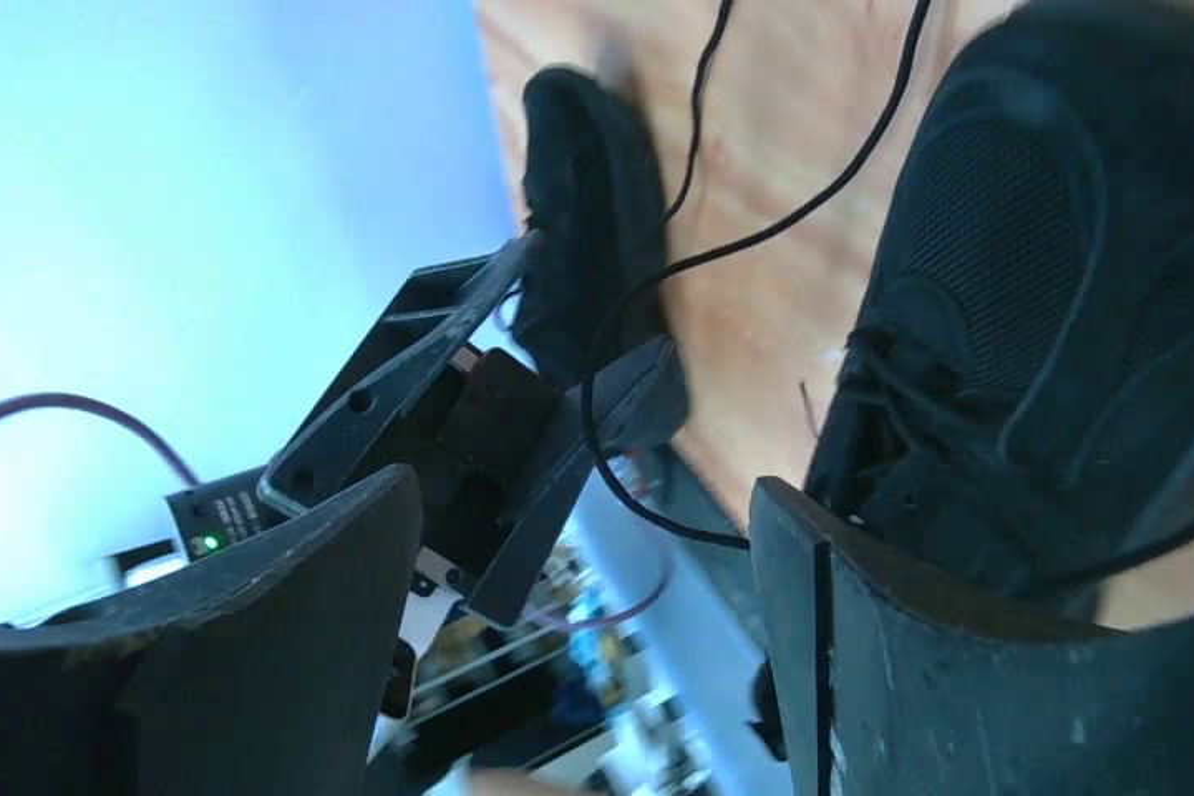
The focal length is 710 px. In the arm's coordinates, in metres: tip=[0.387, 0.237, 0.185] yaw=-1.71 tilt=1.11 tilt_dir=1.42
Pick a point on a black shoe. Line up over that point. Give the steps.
Black shoe: at (1075, 407)
Where the gripper would land: (942, 329)
Offset right in the image ~ 0.030 m
Offset up in the image ~ -0.006 m
Image right, in the arm's axes = (cos(yaw), sin(yaw)) = (cos(-1.71), sin(-1.71)) = (-0.139, -0.990)
Image up, in the arm's axes = (-sin(yaw), cos(yaw)) = (0.990, -0.139)
Move = offset right * image right + offset up * image up = 0.030 * (-0.139, -0.990) + (-0.006) * (0.990, -0.139) = (-0.010, -0.029) m
New position = tip + move = (0.387, 0.237) + (-0.010, -0.029) = (0.377, 0.208) m
Length of the move = sqrt((-0.010)**2 + (-0.029)**2) = 0.031 m
Already lined up (within 0.02 m)? 0.031 >= 0.02, so no
